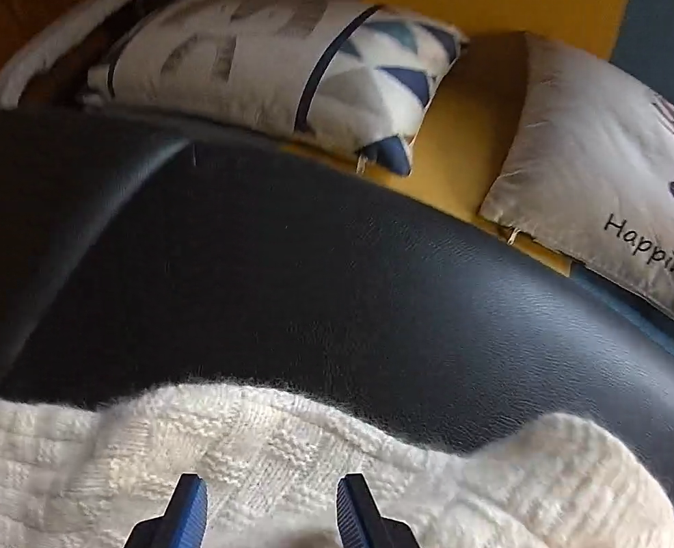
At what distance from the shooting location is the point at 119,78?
0.629 meters

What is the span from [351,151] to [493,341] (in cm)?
35.3

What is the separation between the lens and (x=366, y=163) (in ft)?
1.703

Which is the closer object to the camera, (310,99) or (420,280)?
(420,280)

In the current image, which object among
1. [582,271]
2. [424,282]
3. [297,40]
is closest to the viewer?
[424,282]

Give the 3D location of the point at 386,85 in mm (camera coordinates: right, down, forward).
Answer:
(76, -267, 548)

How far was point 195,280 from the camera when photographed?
25.7 centimetres

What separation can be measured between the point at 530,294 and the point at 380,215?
0.353ft

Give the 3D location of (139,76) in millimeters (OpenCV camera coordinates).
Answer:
(-318, -365, 621)

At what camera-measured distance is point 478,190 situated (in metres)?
0.530

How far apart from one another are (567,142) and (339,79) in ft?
0.998

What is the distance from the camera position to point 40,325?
244mm

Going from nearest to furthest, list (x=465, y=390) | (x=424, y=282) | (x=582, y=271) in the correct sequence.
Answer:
(x=465, y=390)
(x=424, y=282)
(x=582, y=271)

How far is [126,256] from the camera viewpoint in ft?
0.898

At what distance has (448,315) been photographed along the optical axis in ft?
0.765

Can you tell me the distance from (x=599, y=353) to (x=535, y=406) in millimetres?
61

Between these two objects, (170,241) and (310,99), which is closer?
(170,241)

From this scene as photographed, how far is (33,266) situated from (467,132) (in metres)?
0.569

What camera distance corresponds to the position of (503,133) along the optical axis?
56.8 cm

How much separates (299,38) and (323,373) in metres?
0.550

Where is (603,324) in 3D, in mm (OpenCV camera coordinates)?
(171, 21, 229)

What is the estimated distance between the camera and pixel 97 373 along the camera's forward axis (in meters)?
0.219

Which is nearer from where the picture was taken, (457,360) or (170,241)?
(457,360)
